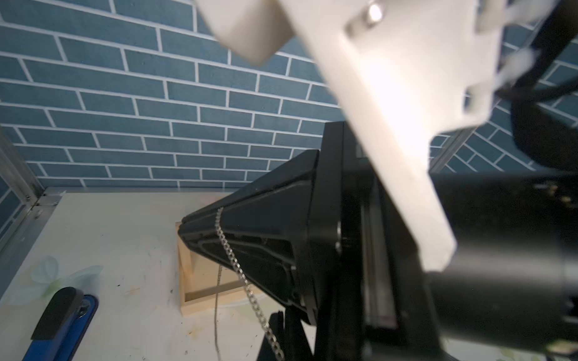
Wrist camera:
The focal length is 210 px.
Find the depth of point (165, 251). Somewhere near 16.9 in.
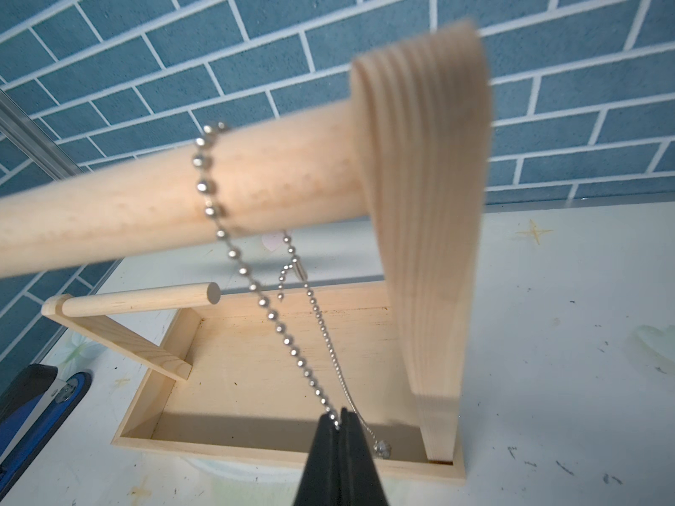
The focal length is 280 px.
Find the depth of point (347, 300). Somewhere near 12.3 in.
